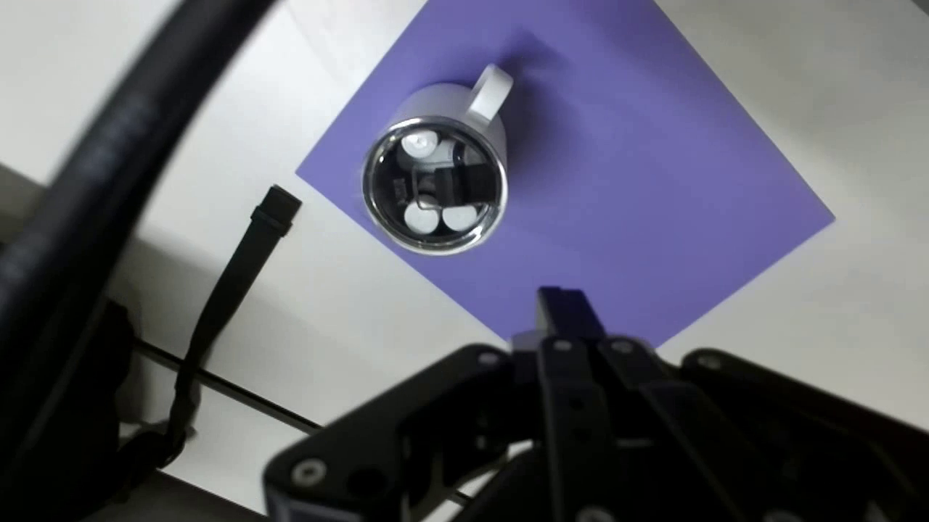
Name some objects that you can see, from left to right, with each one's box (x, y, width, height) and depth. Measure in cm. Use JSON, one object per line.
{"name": "black strap", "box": [120, 185, 181, 305], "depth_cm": 42.9}
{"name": "purple paper sheet", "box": [298, 0, 535, 346], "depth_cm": 40.2}
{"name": "white mug", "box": [362, 65, 151, 190], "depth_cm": 29.5}
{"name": "white cylinder", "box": [401, 130, 38, 29], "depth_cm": 30.6}
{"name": "white cylinder", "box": [404, 196, 36, 39], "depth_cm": 32.8}
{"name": "black strap", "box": [421, 164, 78, 43], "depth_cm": 30.9}
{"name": "white cylinder", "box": [442, 205, 36, 27], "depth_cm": 32.6}

